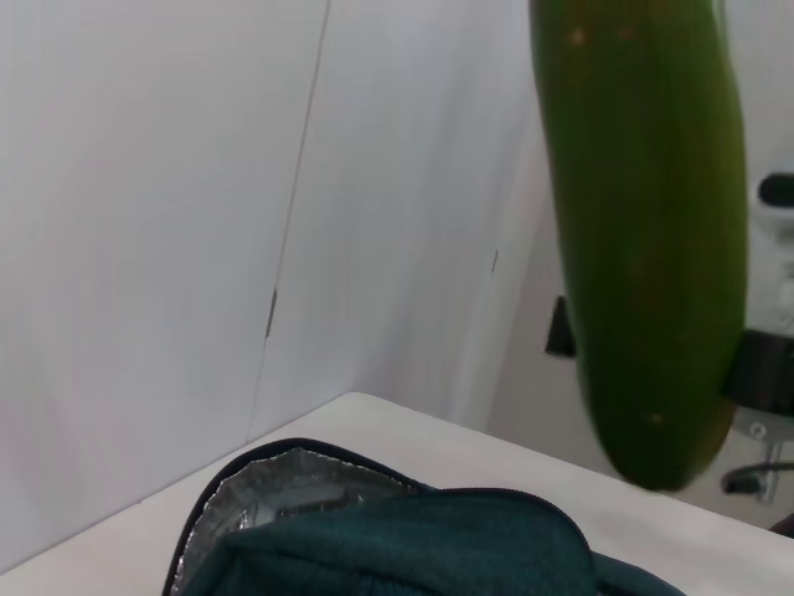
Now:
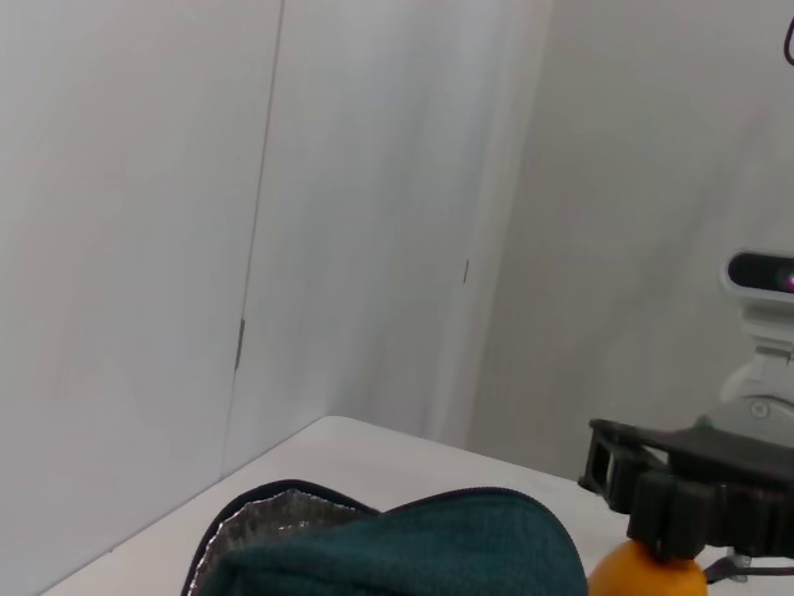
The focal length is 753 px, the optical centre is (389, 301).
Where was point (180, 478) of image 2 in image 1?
[208, 439]
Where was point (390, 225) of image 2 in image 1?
[422, 208]
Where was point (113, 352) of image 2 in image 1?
[152, 310]
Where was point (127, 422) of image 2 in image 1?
[161, 380]
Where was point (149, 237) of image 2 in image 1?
[191, 202]
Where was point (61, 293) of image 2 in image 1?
[107, 250]
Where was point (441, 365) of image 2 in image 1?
[464, 352]
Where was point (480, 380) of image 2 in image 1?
[502, 371]
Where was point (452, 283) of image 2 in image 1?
[479, 271]
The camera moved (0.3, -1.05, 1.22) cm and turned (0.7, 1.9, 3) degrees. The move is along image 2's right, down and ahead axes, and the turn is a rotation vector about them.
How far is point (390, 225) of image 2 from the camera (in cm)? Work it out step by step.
In image 1: (422, 208)
Lens distortion: small
Without the rotation = (422, 208) rotated by (-0.7, -1.9, -3) degrees = (392, 216)
Disparity in y = 216 - 225 = -9 px, too small to triangulate
Depth ≈ 86.7 cm
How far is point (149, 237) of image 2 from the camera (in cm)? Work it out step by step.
In image 1: (191, 202)
Lens distortion: small
Without the rotation = (191, 202) rotated by (-0.7, -1.9, -3) degrees = (160, 222)
Disparity in y = 222 - 237 = -15 px
Pixels from centre = 222 - 301 = -79 px
Depth = (focal length * move down - pixels from centre * move ahead) / disparity = (753 * (-1.05) - (-79) * 1.22) / (-15) = (-790.65 - (-96.38)) / (-15) = -694.27 / (-15) = 46.3 cm
